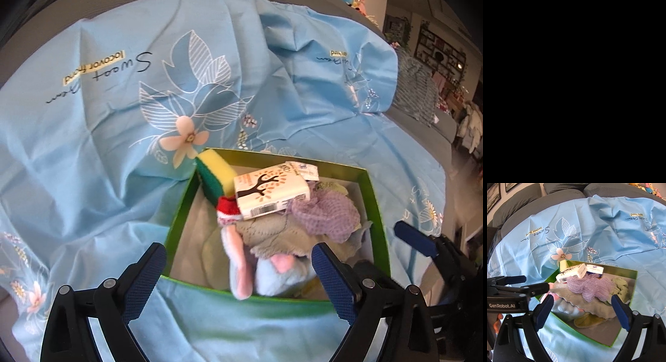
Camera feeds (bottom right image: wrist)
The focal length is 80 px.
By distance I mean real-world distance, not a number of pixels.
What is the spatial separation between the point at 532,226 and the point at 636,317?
469mm

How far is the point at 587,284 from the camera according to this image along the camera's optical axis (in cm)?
15.6

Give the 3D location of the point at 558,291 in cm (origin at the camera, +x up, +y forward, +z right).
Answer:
(-4.0, 17.4, -4.0)

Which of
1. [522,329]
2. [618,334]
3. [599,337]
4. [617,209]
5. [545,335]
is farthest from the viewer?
[617,209]

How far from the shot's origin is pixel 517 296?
72 mm

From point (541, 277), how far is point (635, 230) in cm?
53.7

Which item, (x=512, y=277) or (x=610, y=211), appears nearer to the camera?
(x=512, y=277)

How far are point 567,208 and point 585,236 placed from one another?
15.6 cm

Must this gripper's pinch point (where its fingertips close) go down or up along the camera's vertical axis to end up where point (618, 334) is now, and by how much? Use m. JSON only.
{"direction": "down", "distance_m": 0.066}

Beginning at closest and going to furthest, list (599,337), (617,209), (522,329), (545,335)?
(599,337) → (545,335) → (522,329) → (617,209)

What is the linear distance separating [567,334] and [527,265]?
352mm

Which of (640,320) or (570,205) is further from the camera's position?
(570,205)

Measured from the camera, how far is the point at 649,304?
168 mm

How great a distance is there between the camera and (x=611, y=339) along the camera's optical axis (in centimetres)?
13.7

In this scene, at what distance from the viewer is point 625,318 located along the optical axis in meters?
0.062

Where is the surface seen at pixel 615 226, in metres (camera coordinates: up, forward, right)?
(0.230, 0.345, 0.193)

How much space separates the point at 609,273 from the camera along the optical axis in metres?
0.257

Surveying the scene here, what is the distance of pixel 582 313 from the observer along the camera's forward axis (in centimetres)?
17.3

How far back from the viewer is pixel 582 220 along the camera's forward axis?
300 mm

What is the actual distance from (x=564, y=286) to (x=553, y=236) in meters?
0.243

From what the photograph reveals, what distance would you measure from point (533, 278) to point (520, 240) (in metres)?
0.210

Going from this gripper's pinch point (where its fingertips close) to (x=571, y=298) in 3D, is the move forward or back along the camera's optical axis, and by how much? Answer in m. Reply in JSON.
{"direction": "forward", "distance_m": 0.037}

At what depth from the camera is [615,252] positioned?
0.404 metres

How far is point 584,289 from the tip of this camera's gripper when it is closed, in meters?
0.027

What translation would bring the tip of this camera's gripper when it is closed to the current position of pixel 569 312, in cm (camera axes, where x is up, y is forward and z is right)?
(-4.9, 4.0, -2.8)

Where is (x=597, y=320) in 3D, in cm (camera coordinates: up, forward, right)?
(-11.9, 18.1, 4.9)

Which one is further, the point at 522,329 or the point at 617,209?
the point at 617,209
